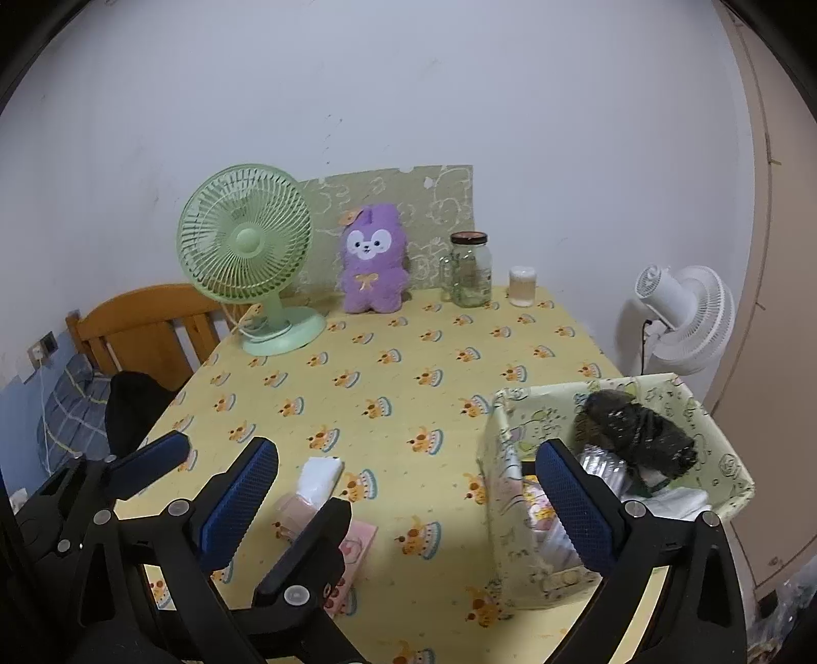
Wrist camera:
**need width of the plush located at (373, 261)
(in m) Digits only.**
0.124

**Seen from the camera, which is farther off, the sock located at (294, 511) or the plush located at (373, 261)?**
plush

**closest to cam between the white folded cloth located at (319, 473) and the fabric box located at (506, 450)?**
fabric box

